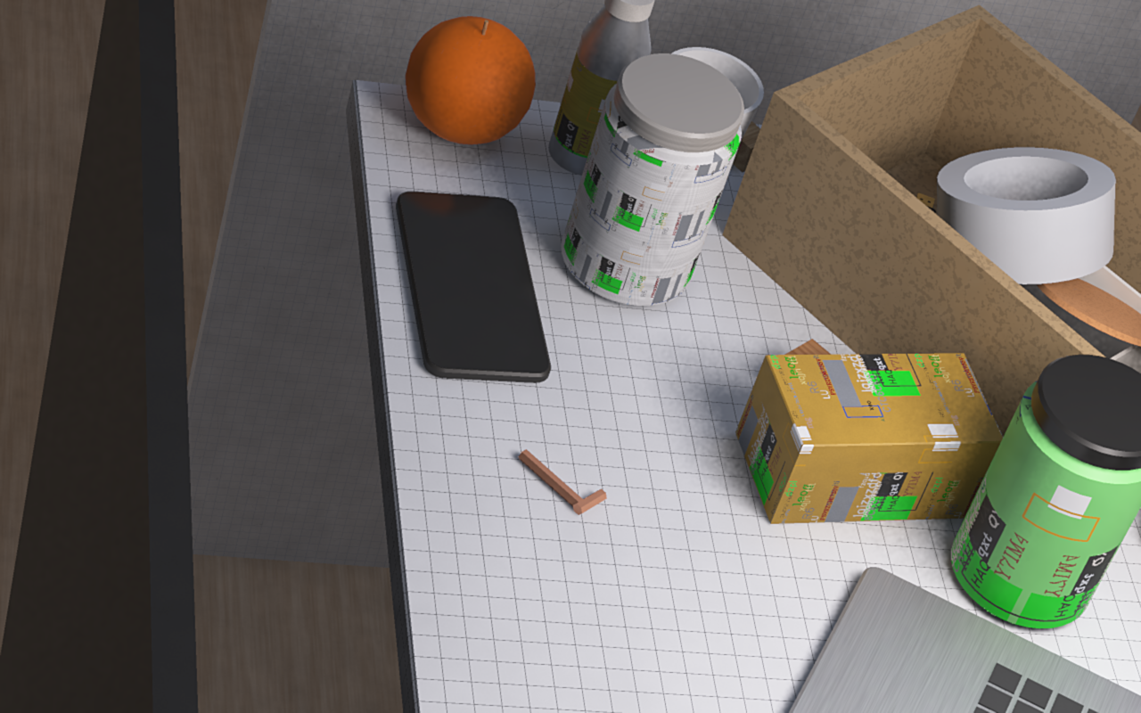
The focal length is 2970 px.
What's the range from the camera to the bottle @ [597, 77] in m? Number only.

1.86

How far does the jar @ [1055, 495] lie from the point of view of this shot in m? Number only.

1.64

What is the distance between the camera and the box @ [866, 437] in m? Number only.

1.70

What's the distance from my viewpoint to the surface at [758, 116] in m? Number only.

2.41

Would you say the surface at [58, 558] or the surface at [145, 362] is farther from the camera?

surface at [58, 558]

